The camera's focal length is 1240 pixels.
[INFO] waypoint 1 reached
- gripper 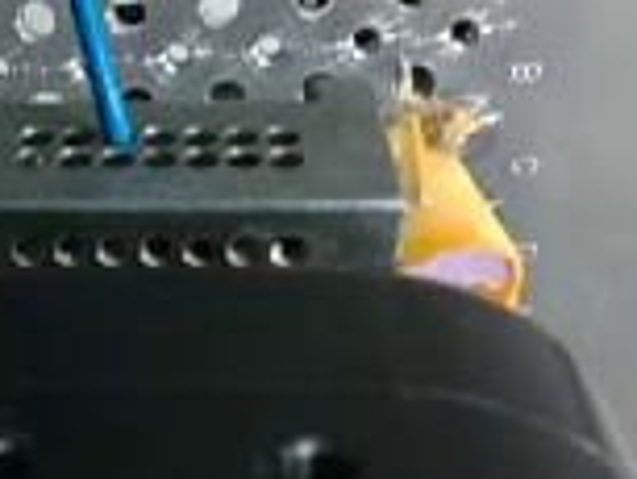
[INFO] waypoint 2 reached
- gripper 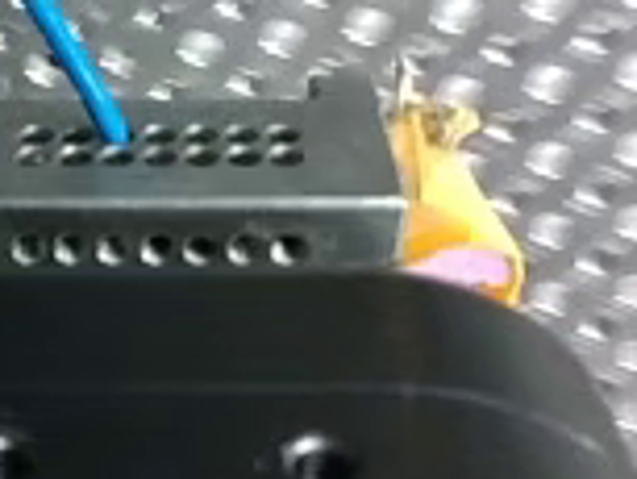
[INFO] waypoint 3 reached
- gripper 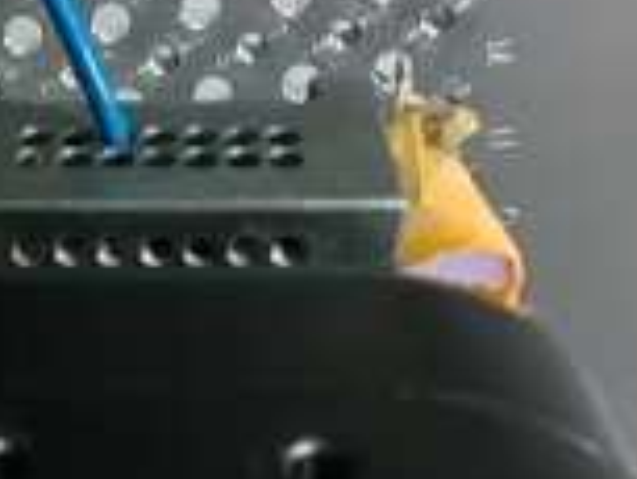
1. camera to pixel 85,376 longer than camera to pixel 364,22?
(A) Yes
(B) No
B
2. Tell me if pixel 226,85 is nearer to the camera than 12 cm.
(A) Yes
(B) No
B
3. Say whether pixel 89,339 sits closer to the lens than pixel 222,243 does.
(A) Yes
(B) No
A
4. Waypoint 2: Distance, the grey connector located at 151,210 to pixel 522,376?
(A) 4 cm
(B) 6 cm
A
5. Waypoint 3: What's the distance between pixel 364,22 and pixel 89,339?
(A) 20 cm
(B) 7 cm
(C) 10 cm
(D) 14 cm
A
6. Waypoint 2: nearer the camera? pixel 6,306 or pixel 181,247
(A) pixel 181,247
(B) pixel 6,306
B
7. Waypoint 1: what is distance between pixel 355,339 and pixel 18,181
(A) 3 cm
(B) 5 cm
B
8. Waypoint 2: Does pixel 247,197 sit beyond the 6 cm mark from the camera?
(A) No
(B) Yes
B
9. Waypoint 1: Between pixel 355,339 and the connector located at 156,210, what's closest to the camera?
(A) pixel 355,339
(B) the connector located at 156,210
A
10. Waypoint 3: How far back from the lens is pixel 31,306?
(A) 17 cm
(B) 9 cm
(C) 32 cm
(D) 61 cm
B
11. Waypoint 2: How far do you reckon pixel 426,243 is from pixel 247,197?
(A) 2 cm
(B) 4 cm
A
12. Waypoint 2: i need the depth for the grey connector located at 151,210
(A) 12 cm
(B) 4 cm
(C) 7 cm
A
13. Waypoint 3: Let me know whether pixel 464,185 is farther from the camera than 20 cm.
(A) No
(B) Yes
A
